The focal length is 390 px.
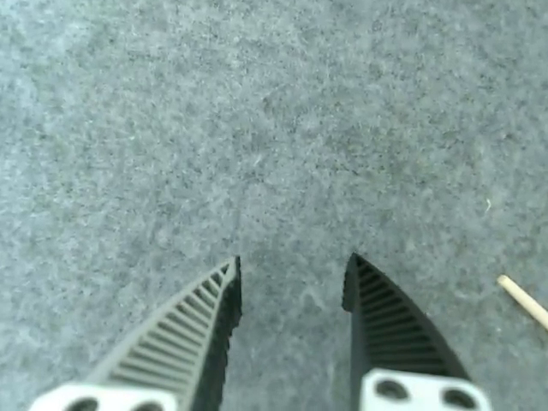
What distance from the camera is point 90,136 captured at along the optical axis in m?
0.142

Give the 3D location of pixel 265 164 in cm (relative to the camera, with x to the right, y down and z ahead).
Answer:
(-0.2, -1.6, 15.3)

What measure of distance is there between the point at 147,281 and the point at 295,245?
0.186 ft

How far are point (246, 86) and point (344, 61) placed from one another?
0.045 meters

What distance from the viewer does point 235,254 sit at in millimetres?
147

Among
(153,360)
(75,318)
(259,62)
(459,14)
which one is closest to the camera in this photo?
(153,360)

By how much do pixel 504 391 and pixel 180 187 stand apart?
159 millimetres

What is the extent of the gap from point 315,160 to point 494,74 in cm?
9.8

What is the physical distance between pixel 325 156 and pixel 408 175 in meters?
0.038

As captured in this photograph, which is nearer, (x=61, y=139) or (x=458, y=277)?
(x=61, y=139)

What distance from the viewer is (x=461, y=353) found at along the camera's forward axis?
0.160m

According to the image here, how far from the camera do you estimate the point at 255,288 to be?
147 mm

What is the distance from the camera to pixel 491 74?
180 millimetres

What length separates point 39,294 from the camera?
0.434ft

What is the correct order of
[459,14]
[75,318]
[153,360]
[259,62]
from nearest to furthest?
1. [153,360]
2. [75,318]
3. [259,62]
4. [459,14]

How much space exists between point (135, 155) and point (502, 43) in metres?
0.174

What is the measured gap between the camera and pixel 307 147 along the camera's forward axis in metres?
0.158

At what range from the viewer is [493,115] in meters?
0.178

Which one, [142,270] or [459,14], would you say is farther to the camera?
[459,14]

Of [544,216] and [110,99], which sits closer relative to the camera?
[110,99]

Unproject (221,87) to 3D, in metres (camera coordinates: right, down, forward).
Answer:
(-0.020, -0.047, 0.153)

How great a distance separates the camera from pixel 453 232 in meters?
0.166

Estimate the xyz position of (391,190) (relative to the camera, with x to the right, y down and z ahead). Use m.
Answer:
(0.050, -0.007, 0.163)
